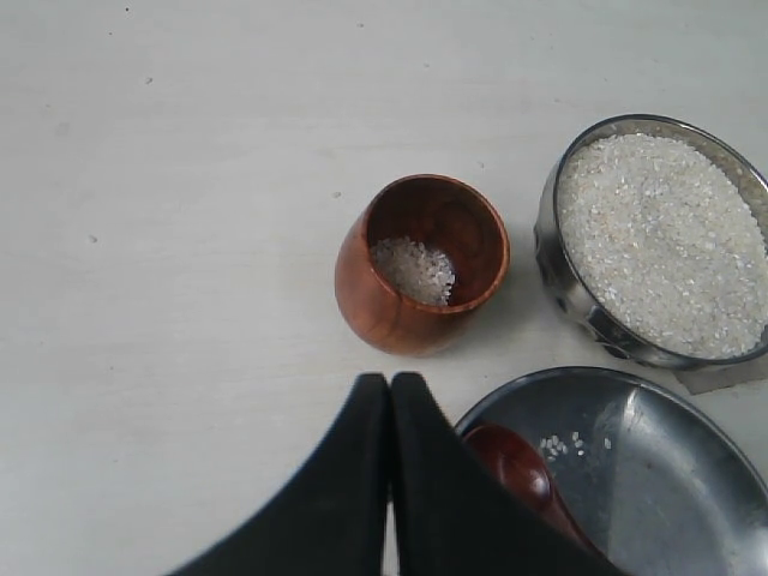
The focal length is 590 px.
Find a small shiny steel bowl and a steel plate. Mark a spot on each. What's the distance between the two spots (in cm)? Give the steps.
Small shiny steel bowl: pixel (574, 299), depth ≈ 28.3 cm
Steel plate: pixel (670, 501), depth ≈ 30.5 cm
Gap across the image ≈ 11.8 cm
Depth gap = 30.5 - 28.3 = 2.2 cm
Straight-line distance = sqrt(gap across the image^2 + depth gap^2) = sqrt(11.8^2 + 2.2^2) = 12.0 cm
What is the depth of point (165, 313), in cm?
29.1
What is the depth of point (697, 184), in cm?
32.6
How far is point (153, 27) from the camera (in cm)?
36.0
